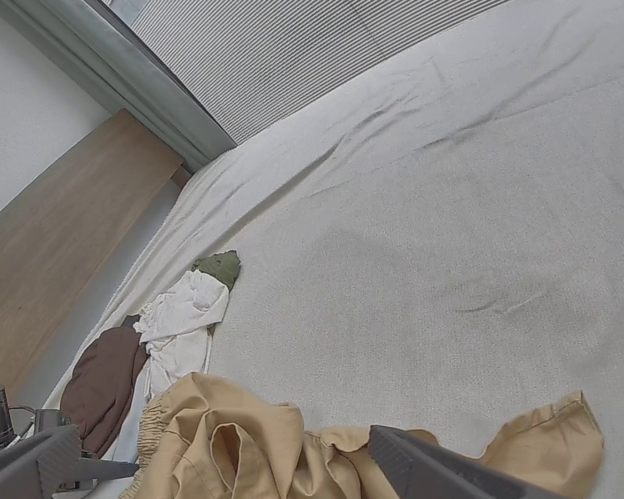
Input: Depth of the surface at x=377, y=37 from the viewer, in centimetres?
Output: 105.8 centimetres.
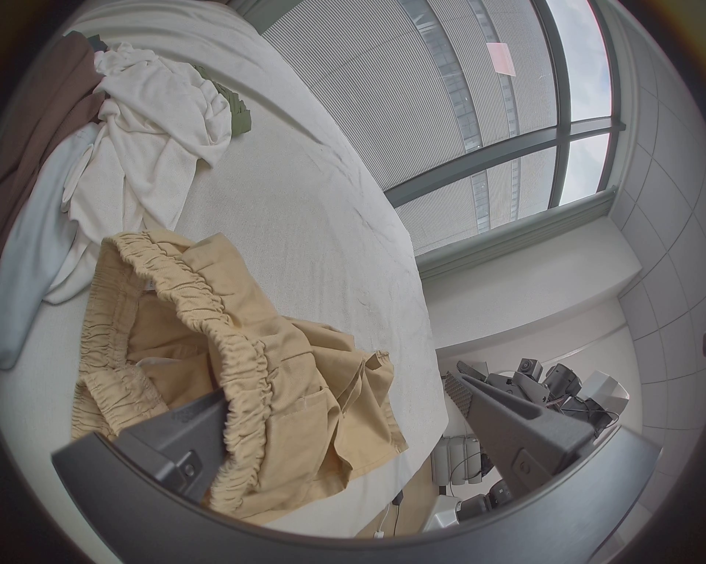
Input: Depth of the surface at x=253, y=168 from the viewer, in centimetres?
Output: 24.7 centimetres.
